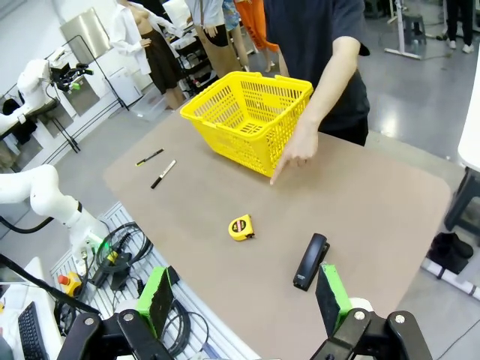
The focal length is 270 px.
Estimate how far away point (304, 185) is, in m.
0.71
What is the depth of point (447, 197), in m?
0.53
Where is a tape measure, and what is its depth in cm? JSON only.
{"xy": [241, 229], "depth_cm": 66.0}
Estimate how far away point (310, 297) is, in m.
0.51
